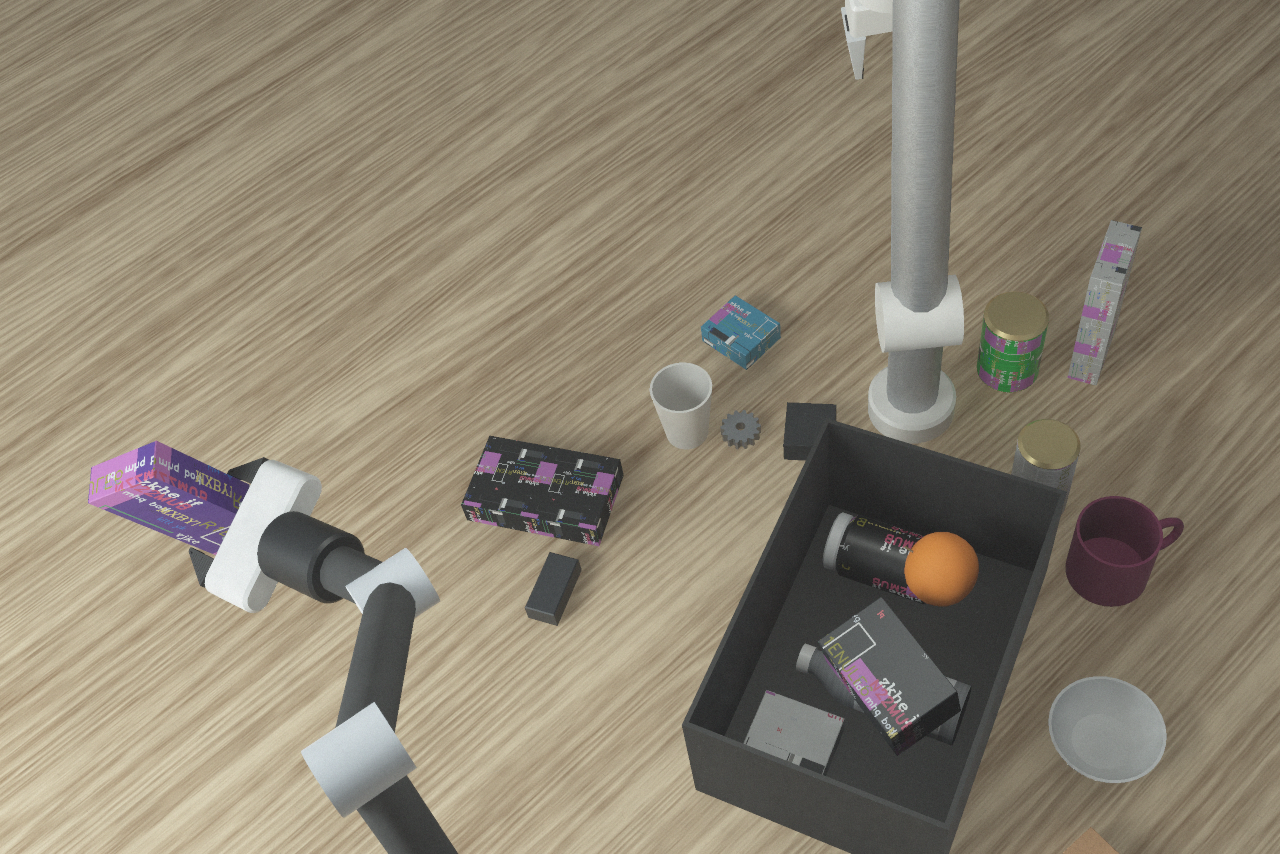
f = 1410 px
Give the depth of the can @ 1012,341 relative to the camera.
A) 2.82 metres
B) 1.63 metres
B) 1.63 metres
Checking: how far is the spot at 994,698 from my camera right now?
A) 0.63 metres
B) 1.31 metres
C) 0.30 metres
B) 1.31 metres
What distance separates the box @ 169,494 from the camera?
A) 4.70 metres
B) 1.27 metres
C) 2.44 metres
B) 1.27 metres
